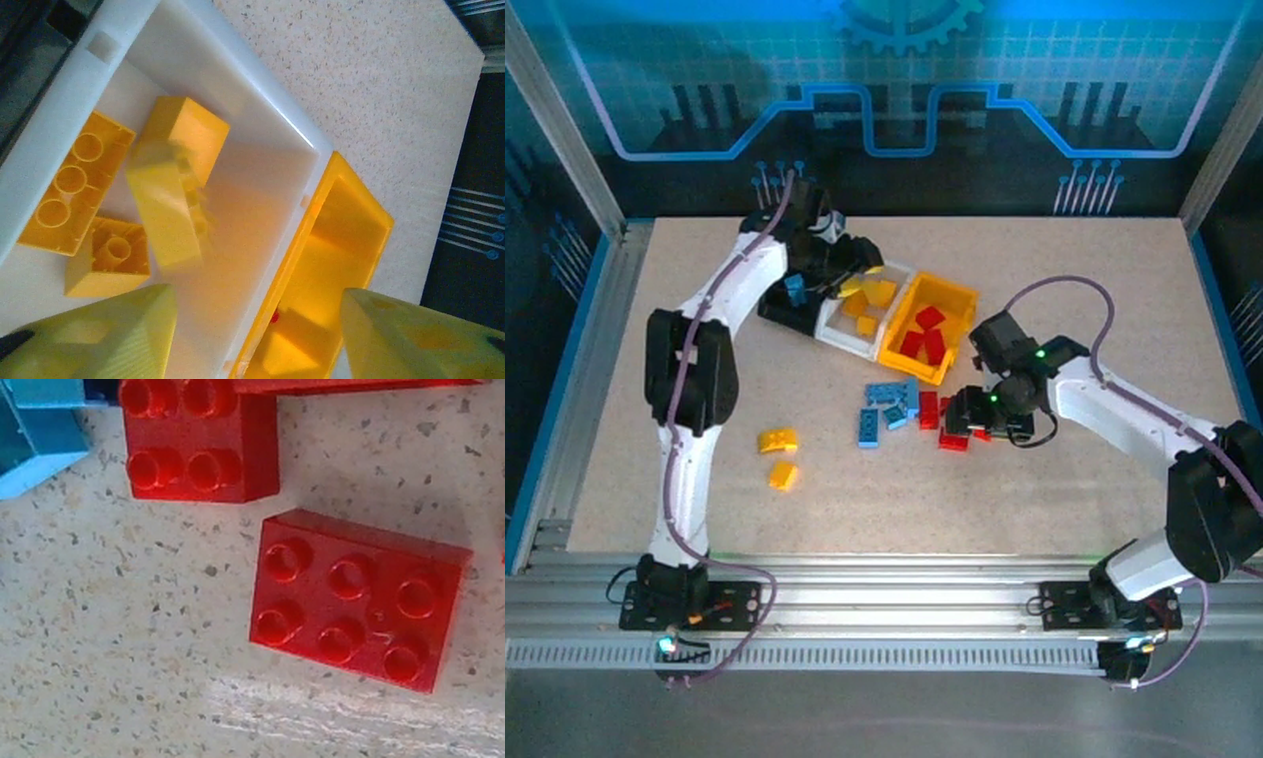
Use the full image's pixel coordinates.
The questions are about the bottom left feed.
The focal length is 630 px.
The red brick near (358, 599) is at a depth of 14.2 cm.
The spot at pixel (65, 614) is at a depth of 21.0 cm.
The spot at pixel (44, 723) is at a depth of 22.6 cm.
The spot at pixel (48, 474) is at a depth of 19.0 cm.
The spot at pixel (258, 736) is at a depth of 18.8 cm.
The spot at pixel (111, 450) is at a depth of 18.8 cm.
